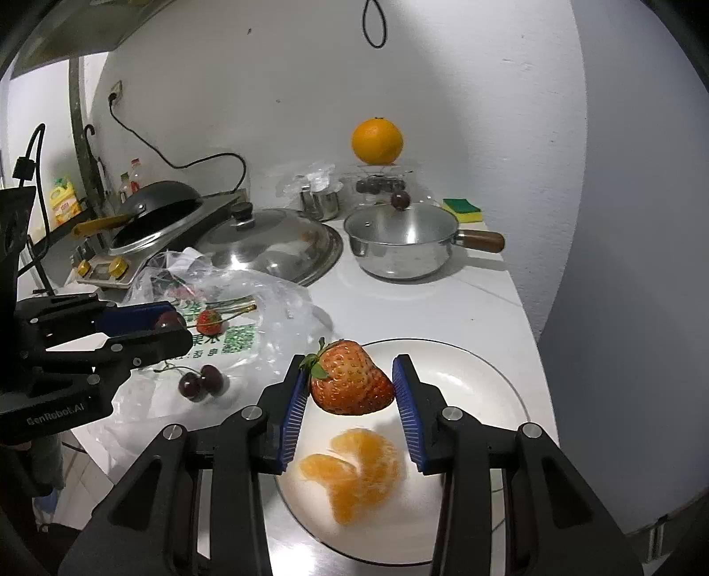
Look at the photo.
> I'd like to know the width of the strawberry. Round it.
Somewhere near 3 centimetres.
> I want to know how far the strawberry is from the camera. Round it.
I'd say 10 centimetres.
